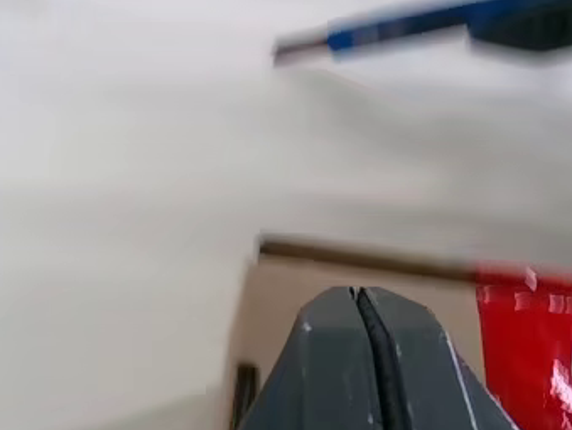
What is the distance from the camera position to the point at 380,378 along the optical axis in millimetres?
68

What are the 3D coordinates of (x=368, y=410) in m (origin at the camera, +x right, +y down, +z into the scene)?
(0.008, 0.019, 0.062)

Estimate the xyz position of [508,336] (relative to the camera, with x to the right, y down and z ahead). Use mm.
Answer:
(43, 24, 127)

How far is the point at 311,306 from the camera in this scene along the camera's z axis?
0.268ft

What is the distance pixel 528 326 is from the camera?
129mm

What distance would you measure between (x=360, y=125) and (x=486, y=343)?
159mm

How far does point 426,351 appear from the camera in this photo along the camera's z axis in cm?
7.0

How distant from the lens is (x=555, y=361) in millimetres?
123

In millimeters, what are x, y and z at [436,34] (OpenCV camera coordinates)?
(59, -70, 263)

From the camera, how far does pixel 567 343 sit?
126mm

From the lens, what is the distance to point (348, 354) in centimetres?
6.9

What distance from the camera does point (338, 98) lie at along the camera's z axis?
28.2 cm

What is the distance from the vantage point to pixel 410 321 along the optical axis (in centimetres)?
7.5
